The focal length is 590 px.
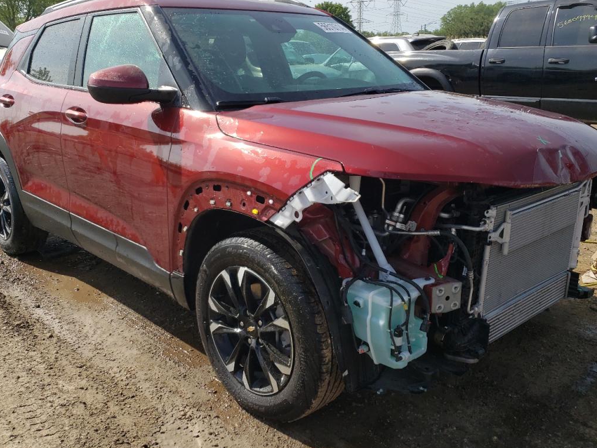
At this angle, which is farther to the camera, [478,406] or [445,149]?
[478,406]

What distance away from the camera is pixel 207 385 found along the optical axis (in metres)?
3.01

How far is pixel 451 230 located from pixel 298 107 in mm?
907

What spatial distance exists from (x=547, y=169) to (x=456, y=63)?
23.0 ft

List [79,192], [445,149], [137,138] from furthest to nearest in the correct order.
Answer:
[79,192]
[137,138]
[445,149]

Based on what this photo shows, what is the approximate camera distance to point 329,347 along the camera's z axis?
2303 mm

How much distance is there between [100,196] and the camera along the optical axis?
3381 millimetres

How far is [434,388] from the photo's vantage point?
2964mm

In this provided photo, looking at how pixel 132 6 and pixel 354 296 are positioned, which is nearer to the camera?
pixel 354 296

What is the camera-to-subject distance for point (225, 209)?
254 cm

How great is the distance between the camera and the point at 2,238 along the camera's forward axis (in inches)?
191

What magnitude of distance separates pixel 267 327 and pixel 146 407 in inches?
31.5

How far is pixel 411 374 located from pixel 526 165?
964 mm

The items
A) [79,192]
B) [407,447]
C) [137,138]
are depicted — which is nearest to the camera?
[407,447]

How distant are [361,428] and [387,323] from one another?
2.61ft

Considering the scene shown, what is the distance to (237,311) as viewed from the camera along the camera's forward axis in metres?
2.66

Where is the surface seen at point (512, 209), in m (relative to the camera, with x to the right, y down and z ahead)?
(0.89, -0.06, 2.43)

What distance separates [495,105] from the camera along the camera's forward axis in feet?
9.52

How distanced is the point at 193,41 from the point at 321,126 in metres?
1.05

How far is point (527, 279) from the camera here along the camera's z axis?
271cm

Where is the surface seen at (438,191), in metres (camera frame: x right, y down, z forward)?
(0.55, -0.13, 2.30)

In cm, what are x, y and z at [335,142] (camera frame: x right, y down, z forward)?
(14, -31, 219)
